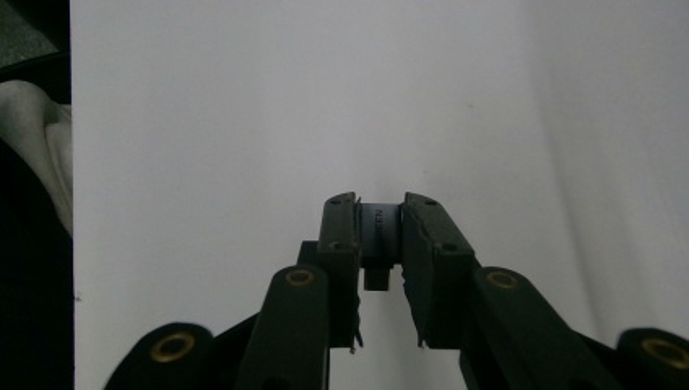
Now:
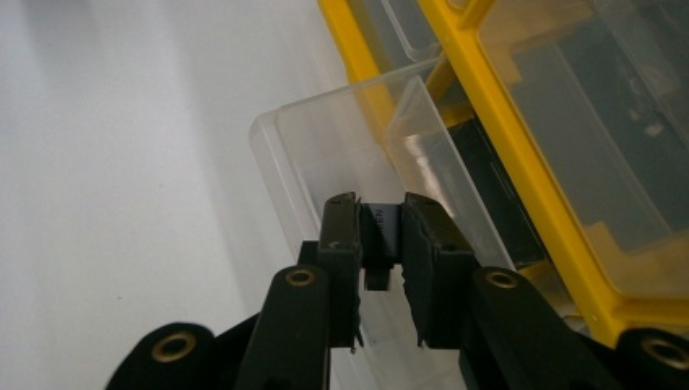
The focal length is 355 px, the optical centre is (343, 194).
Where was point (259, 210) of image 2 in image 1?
[619, 171]
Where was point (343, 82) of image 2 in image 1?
out of view
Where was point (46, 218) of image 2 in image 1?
[302, 124]
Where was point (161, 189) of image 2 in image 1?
[468, 110]
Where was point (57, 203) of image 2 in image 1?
[319, 106]
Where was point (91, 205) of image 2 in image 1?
[365, 117]
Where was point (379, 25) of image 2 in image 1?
out of view
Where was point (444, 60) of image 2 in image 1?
out of view
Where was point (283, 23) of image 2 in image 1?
out of view
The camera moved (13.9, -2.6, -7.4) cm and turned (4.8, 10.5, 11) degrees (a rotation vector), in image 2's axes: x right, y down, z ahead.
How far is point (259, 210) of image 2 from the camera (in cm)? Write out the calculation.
Match in image 1: (619, 171)
Lens distortion: small
Corrected for the turn = (619, 171) rotated by (-4.8, -10.5, -11) degrees = (520, 161)
Disparity in x = 520 − 259 = 261 px
Pixels from centre = 520 − 343 = 177 px
Depth = (focal length × move right − pixels from centre × move ahead) ÷ disparity = (355 × 13.9 − 177 × (-7.4)) ÷ 261 = (4934.5 − (-1309.8)) ÷ 261 = 6244.3 ÷ 261 = 23.9 cm
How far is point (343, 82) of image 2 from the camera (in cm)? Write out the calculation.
Match in image 1: out of view, so can't triangulate
Depth ≈ 26.9 cm
